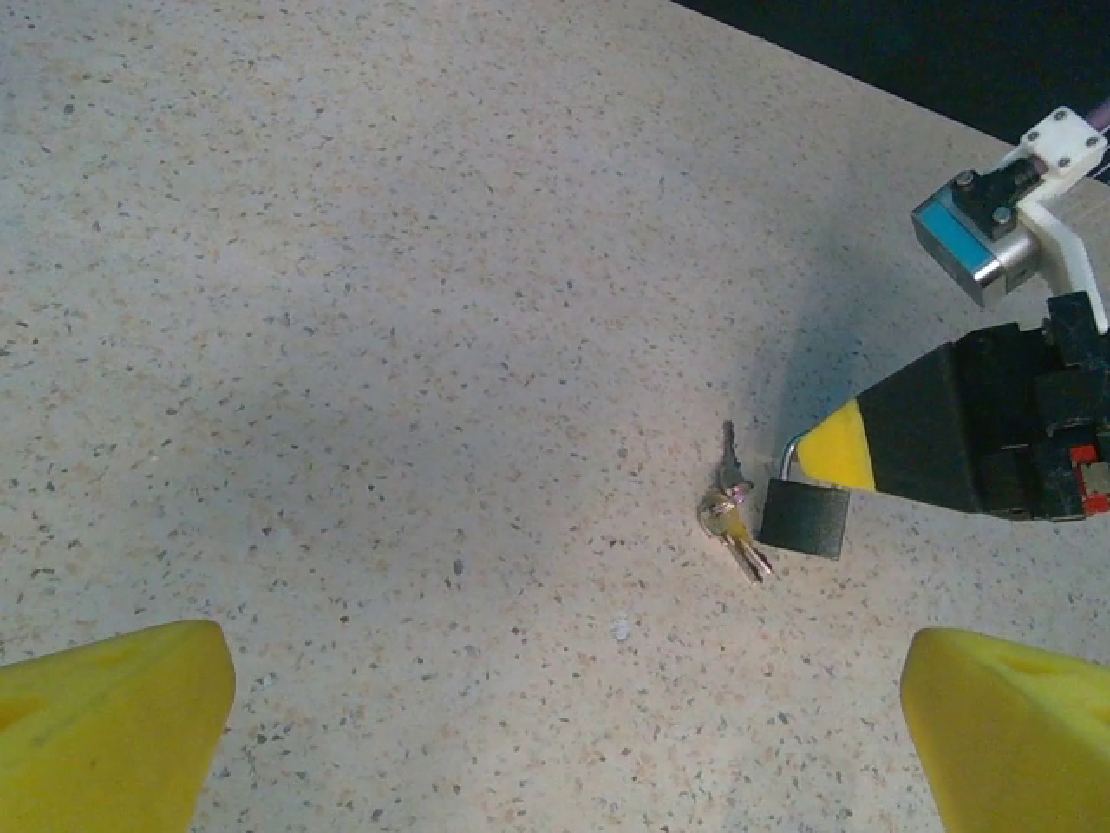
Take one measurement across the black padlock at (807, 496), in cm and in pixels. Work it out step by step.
Physical size ~ 3.2 cm
Opposite edges: (769, 489), (849, 505)
Size in pixels = sqrt((849 - 769)**2 + (505 - 489)**2) = 82 px
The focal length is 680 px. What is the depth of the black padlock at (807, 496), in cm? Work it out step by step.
Depth = focal length * physical size / size in pixels = 680 * 3.2 / 82 = 26.5 cm
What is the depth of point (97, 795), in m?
0.069
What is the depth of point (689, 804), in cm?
22.8
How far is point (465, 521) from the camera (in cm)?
24.5
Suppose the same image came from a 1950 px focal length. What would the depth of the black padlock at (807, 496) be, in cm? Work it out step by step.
Depth = focal length * physical size / size in pixels = 1950 * 3.2 / 82 = 76.1 cm
